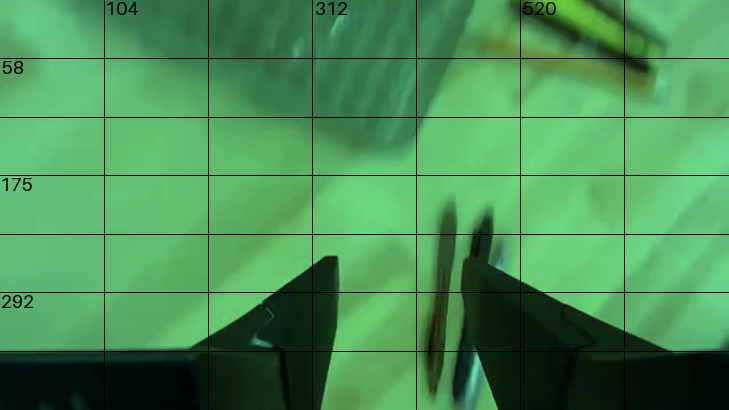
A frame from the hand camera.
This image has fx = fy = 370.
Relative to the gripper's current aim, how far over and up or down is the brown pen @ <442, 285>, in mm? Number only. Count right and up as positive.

42, -84

